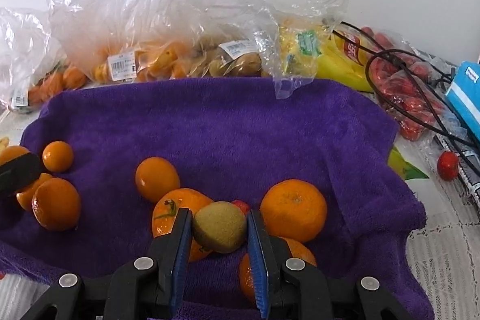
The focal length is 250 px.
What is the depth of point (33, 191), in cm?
17.0
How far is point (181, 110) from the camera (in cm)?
25.4
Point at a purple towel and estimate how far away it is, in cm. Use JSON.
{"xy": [233, 141], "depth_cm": 22.0}
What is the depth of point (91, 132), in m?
0.254
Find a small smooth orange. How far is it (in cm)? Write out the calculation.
Position in the image: (157, 176)
Opposite edges: (137, 189), (173, 166)
Span in the image = sqrt((173 - 137)^2 + (189 - 166)^2) = 43 px
Real span: about 3.1 cm
Depth = focal length * real span / span in the image = 250 * 3.1 / 43 = 18.0 cm
